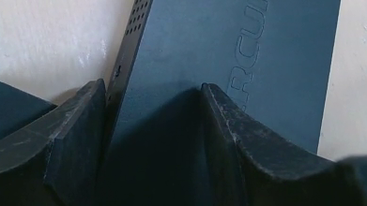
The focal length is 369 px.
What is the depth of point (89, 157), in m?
0.12
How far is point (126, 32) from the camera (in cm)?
16.2
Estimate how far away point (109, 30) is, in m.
0.17
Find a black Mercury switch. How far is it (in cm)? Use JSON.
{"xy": [241, 7], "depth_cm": 15.8}
